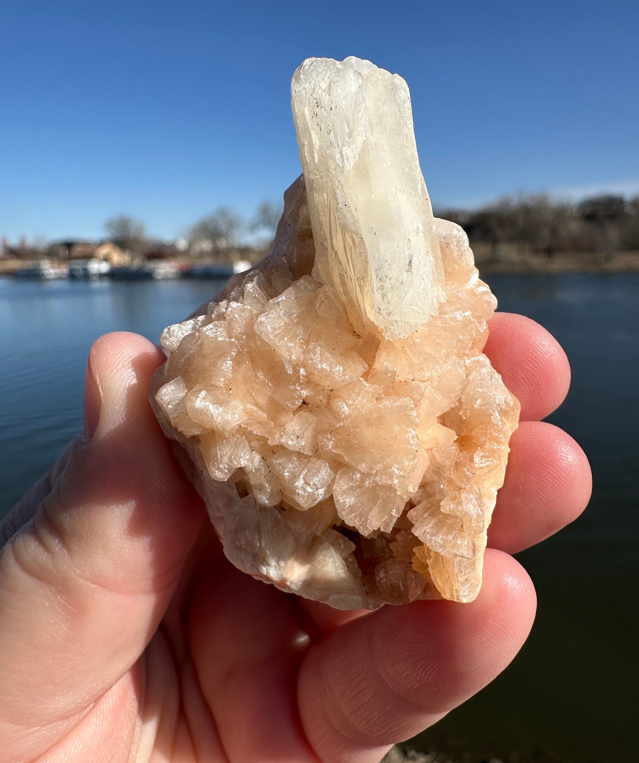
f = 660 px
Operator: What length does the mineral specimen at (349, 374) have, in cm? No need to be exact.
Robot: 9 centimeters.
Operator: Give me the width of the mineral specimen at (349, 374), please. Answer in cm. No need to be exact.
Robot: 6 centimeters.
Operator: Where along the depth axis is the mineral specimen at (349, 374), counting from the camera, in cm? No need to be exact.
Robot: 10 centimeters.
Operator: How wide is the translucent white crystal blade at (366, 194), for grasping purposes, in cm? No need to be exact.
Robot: 2 centimeters.
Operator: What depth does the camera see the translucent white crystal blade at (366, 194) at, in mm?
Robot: 102 millimeters.
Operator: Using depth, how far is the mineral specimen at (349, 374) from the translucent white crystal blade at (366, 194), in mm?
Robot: 28 millimeters.
